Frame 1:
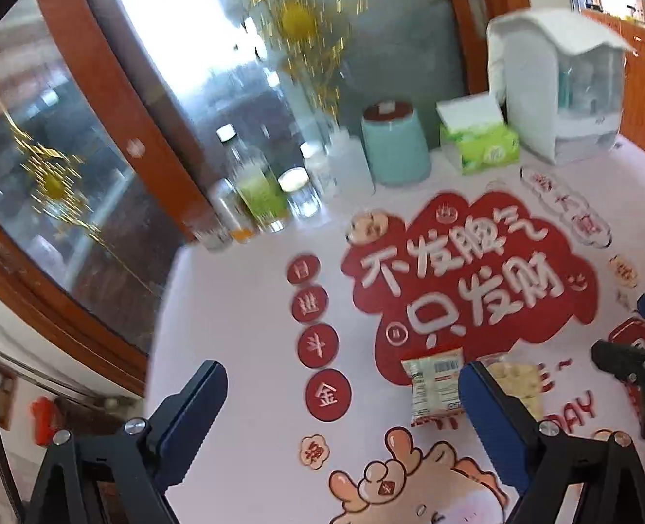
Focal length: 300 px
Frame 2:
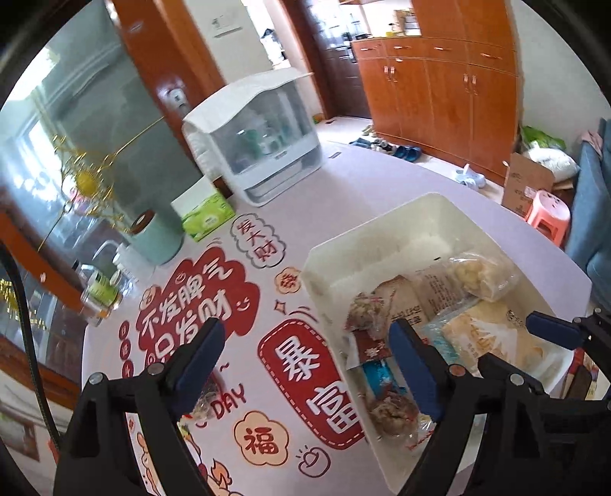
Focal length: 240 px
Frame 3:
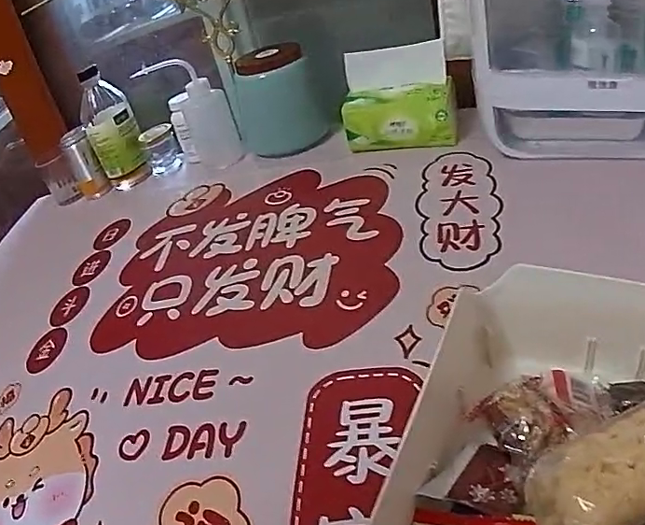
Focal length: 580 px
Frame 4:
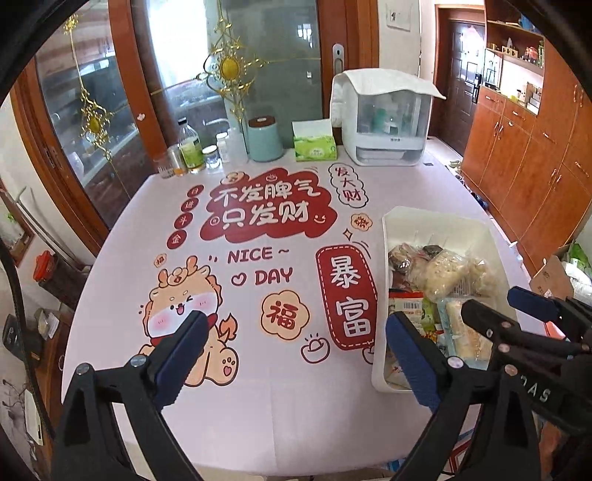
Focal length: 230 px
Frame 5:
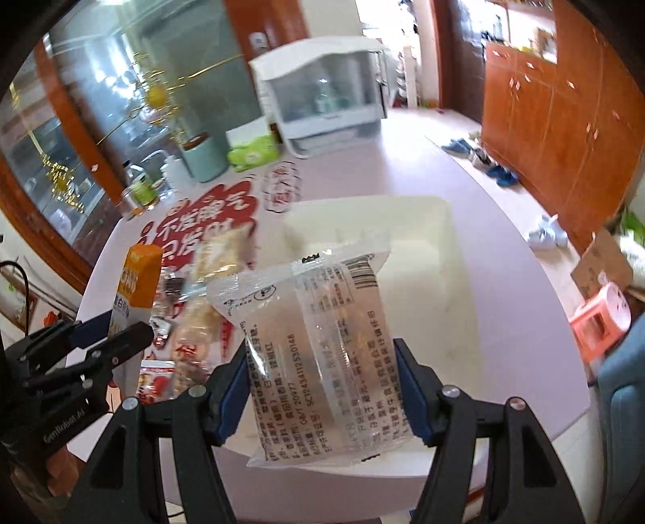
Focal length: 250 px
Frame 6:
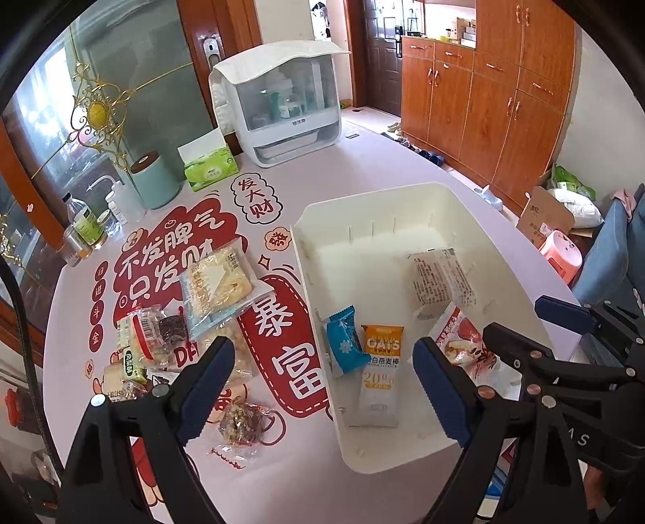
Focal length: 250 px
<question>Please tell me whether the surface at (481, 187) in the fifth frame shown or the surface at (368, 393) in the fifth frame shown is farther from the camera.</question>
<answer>The surface at (481, 187) in the fifth frame shown is further.</answer>
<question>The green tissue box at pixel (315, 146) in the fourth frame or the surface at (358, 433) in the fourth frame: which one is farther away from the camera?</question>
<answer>It's the green tissue box at pixel (315, 146) in the fourth frame.</answer>
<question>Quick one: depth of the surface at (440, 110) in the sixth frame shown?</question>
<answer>The surface at (440, 110) in the sixth frame shown sits about 145.4 centimetres away.</answer>
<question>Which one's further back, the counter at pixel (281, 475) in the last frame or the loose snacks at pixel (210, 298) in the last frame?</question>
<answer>It's the loose snacks.</answer>
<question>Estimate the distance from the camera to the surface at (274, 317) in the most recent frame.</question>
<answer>Somewhere near 33.0 centimetres.</answer>
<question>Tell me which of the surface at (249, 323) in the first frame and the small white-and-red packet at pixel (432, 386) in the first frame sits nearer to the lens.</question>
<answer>That's the small white-and-red packet at pixel (432, 386) in the first frame.</answer>
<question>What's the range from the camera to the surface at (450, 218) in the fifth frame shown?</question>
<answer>The surface at (450, 218) in the fifth frame shown sits about 26.6 centimetres away.</answer>
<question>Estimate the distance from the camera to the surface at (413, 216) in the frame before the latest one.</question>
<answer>Close to 31.6 centimetres.</answer>
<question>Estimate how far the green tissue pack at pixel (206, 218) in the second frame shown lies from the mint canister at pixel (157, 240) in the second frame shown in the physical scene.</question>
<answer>Straight line: 15.3 centimetres.</answer>
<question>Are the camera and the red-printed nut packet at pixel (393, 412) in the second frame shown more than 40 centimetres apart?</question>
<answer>No.</answer>
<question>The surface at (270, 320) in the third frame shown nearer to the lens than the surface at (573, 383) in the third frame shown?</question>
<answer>No.</answer>
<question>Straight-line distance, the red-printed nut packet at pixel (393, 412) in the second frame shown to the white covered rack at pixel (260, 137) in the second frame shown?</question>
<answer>Best guess: 55.8 centimetres.</answer>
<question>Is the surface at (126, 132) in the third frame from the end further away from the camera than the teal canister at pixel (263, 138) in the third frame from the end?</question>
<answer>Yes.</answer>
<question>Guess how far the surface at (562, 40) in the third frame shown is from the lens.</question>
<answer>Approximately 52.6 centimetres.</answer>
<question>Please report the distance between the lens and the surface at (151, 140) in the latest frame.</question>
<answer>49.5 centimetres or so.</answer>
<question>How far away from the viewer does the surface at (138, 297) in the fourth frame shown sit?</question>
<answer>About 39.8 centimetres from the camera.</answer>
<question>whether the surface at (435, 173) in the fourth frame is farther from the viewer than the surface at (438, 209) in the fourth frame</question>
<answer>Yes.</answer>
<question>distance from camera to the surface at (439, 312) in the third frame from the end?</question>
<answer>28.8 centimetres from the camera.</answer>
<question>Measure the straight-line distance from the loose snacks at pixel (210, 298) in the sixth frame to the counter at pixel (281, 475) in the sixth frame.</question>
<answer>It's about 24.6 centimetres.</answer>
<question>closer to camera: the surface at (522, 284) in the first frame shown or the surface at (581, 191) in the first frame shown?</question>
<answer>The surface at (522, 284) in the first frame shown is nearer.</answer>
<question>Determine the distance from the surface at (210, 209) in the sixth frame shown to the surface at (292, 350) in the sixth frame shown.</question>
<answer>Estimated: 37.2 centimetres.</answer>
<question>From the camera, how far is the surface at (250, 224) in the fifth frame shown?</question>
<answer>It's 46.7 centimetres away.</answer>
